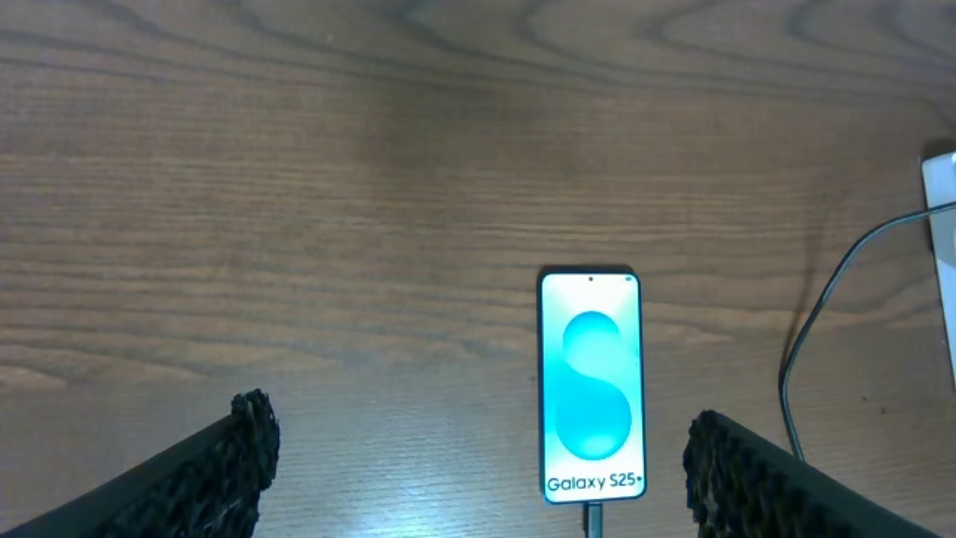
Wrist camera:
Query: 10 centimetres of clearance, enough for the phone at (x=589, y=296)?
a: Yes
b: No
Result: a: Yes
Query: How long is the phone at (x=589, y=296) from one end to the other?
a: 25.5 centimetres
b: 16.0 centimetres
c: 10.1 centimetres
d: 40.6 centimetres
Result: b: 16.0 centimetres
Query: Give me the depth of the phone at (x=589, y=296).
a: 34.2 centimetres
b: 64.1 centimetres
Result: a: 34.2 centimetres
